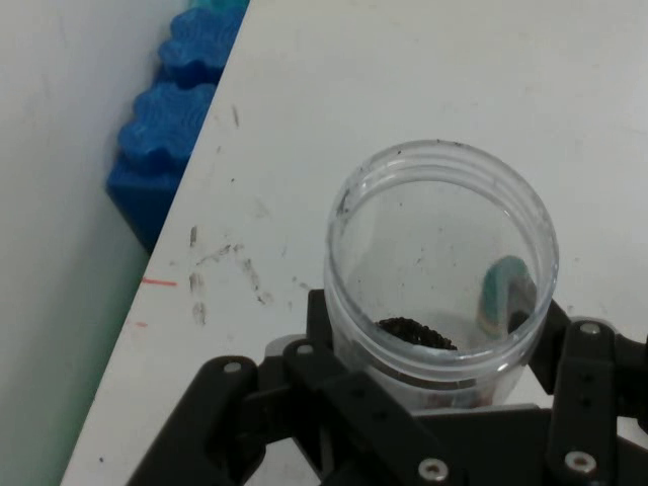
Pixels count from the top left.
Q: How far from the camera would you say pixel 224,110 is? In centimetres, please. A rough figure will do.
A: 65 cm
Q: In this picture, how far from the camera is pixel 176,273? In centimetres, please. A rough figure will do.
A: 54 cm
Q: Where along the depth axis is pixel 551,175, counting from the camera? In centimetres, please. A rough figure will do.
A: 56 cm
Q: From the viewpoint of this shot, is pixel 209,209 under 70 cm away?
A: yes
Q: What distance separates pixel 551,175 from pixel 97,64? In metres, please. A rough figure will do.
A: 0.50 m
